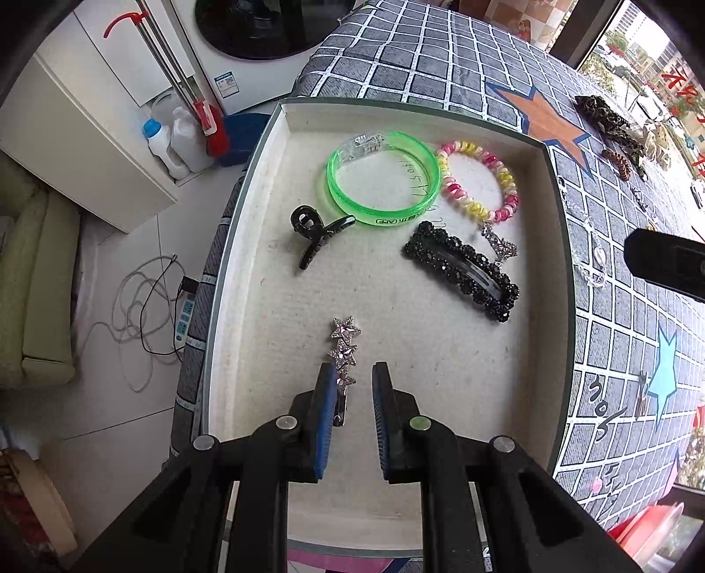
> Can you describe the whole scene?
A shallow, pale tray holding a few hair clips and bracelets sits on a dark tablecloth with a white grid and stars. Two black gripper jaws reach in from the bottom of the view. Around the table there is a tiled floor with cables, cleaning bottles, a white front-loading machine and a window on the right.
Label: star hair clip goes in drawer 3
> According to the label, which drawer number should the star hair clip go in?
Drawer 3
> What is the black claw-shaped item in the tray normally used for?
It is a hair clip, used to hold hair in place.
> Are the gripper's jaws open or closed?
The gripper's jaws are open, with a gap between them.
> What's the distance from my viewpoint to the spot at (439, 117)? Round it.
Roughly 16 centimeters
